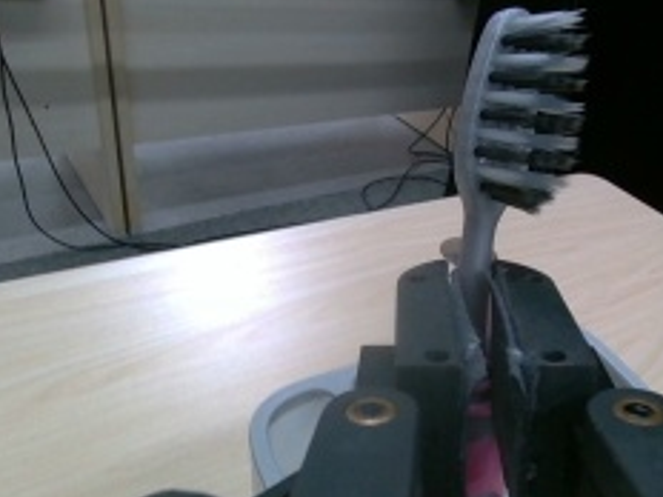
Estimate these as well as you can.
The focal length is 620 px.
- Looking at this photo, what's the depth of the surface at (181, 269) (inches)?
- From the lens, the surface at (181, 269) is about 18.1 inches away.
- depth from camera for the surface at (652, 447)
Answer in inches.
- In this image, the depth of the surface at (652, 447) is roughly 2.4 inches.
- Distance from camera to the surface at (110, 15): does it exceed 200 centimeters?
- No.
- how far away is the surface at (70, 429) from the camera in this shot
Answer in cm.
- Along the camera's viewing axis, the surface at (70, 429) is 33.6 centimeters out.
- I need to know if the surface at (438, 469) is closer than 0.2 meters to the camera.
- Yes.
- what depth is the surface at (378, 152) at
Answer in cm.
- From the lens, the surface at (378, 152) is about 206.5 centimeters away.
